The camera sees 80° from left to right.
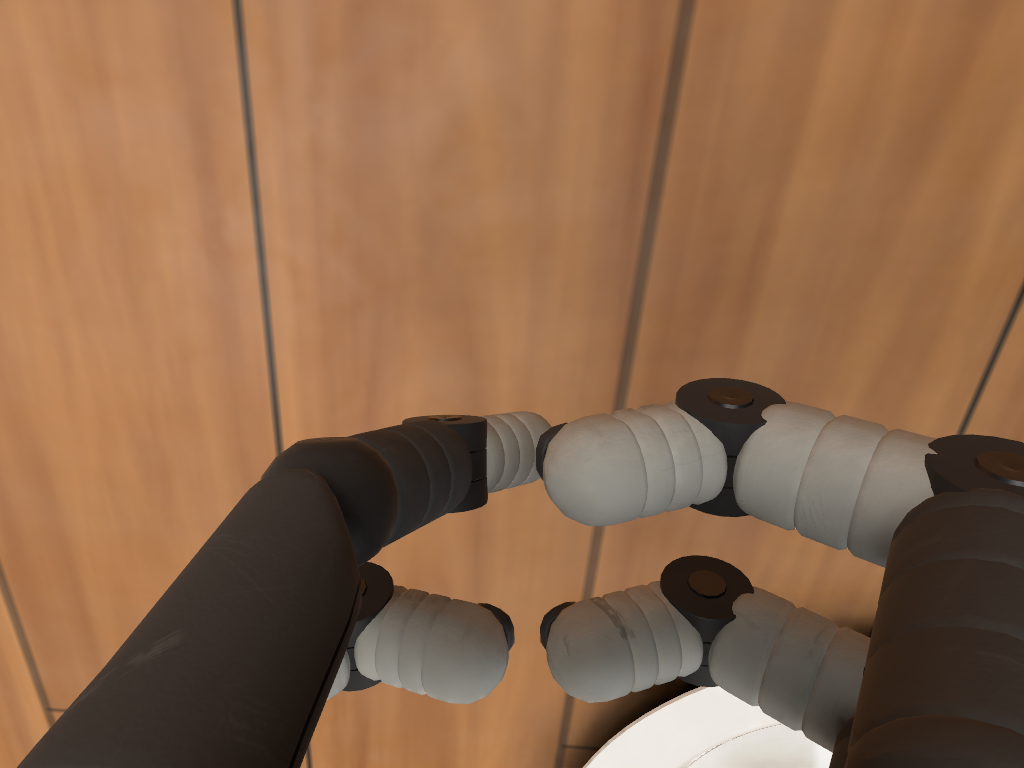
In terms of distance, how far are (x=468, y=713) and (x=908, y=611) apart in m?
0.29

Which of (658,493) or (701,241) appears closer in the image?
(658,493)

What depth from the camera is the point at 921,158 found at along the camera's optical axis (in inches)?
7.49

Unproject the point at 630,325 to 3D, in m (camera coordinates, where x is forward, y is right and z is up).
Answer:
(0.215, 0.042, 0.021)

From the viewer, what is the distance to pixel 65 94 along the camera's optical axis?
0.19 metres

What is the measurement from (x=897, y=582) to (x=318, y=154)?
7.49 inches

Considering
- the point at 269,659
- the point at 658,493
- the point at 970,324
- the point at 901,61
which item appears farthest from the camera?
the point at 970,324

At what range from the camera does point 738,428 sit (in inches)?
3.37

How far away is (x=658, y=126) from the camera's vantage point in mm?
188

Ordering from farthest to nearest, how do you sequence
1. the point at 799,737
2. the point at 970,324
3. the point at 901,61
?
the point at 799,737, the point at 970,324, the point at 901,61

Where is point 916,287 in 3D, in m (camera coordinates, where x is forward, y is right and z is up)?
(0.207, 0.138, 0.033)

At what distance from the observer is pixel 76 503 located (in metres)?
0.25

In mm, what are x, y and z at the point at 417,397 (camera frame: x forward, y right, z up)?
(229, -36, -5)

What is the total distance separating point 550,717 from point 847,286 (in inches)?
9.40

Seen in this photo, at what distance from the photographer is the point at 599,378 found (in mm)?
224

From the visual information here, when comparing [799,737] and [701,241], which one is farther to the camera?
[799,737]

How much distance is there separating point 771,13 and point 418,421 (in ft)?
0.53

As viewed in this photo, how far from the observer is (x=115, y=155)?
0.20 metres

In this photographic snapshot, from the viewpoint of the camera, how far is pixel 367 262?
0.21 meters

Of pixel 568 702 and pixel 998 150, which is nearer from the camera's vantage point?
pixel 998 150

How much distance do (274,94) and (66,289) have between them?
10.4cm

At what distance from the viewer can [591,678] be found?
0.10 meters

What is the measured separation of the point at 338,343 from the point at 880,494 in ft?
0.60
